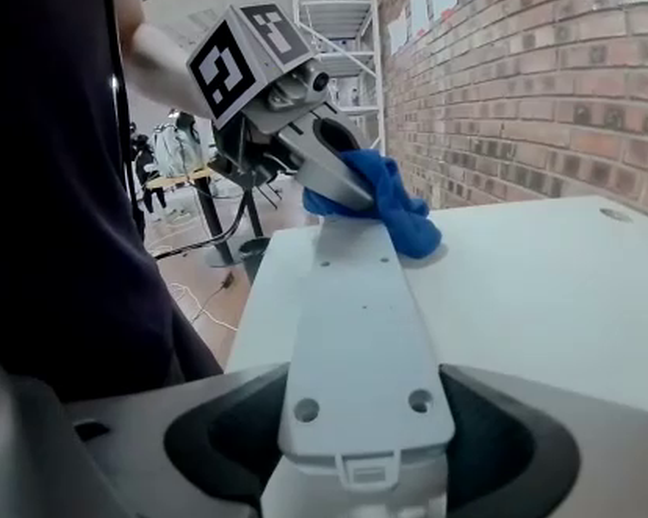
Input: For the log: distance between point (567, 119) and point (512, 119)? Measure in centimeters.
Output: Approx. 18.5 cm.
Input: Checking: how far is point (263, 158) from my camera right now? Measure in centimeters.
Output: Approx. 20.4 cm.
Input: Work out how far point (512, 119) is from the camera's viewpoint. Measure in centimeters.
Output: Approx. 45.3 cm.
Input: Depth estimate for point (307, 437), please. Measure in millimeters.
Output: Approx. 76 mm.
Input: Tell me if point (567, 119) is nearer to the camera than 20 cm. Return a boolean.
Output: False
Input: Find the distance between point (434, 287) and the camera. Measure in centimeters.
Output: Approx. 16.3 cm.
